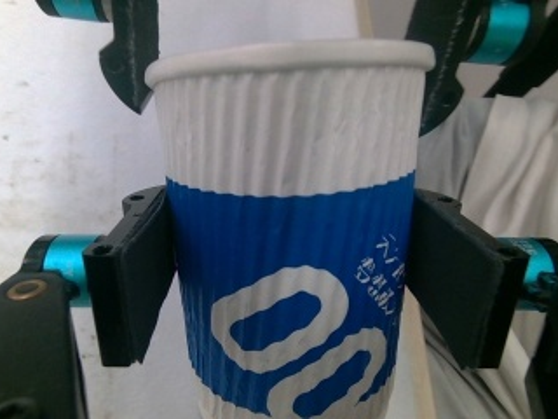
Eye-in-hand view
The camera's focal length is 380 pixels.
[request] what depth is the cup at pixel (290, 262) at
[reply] The cup at pixel (290, 262) sits about 7.0 cm away.
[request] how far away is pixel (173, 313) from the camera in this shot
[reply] Roughly 17.7 cm.
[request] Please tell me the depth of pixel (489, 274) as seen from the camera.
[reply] Looks like 7.0 cm.
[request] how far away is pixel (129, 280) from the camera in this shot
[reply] Estimated at 7.0 cm.
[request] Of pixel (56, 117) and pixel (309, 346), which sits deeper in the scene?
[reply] The farther one is pixel (56, 117).
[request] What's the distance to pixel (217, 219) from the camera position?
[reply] Looks like 7.2 cm.
